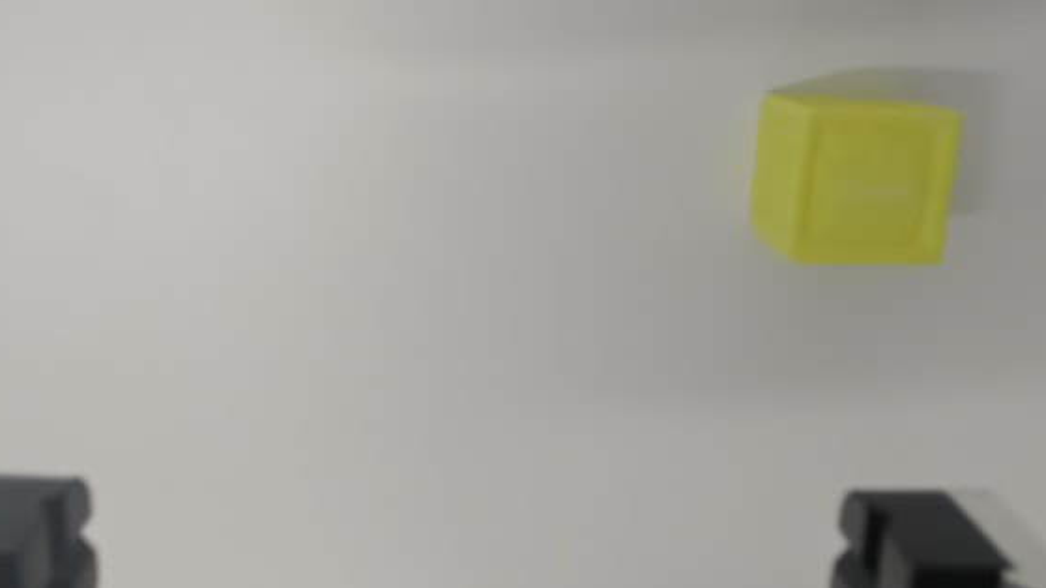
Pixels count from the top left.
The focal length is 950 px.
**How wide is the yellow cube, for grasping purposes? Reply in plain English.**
It's about 0.07 metres across.

